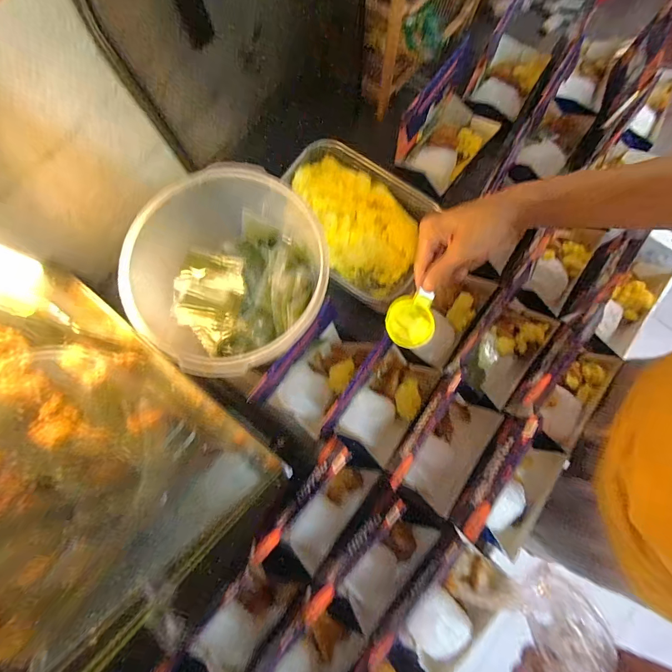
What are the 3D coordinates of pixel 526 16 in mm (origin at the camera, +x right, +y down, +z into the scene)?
(404, -679, 776)

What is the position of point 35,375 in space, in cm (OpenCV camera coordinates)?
(-25.3, 3.3, 30.8)

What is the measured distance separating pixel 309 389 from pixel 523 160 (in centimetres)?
54.3

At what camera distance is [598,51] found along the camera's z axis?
71.6cm

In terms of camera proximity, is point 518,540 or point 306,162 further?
point 306,162

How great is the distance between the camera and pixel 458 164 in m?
0.673

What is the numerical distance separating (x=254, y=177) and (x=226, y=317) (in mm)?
192

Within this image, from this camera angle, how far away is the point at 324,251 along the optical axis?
471 mm

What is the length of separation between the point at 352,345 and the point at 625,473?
0.387m

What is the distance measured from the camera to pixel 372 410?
579 mm

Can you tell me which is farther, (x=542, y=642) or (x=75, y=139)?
(x=75, y=139)

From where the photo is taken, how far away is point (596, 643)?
0.264 meters

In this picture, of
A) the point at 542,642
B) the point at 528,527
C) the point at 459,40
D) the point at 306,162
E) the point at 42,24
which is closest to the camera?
the point at 542,642

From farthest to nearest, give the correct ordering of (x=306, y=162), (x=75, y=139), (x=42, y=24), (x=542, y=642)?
(x=306, y=162)
(x=75, y=139)
(x=42, y=24)
(x=542, y=642)

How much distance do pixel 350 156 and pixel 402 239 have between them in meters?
0.182

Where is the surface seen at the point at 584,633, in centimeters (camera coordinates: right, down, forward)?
(18.0, 21.6, 26.5)

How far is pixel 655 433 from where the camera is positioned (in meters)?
0.383

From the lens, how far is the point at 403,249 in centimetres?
63.7

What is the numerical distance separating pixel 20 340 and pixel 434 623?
1.969ft

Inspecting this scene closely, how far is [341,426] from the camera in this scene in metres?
0.573

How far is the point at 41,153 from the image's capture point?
0.473m

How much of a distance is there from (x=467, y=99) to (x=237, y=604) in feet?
3.043

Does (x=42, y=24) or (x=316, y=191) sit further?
(x=316, y=191)
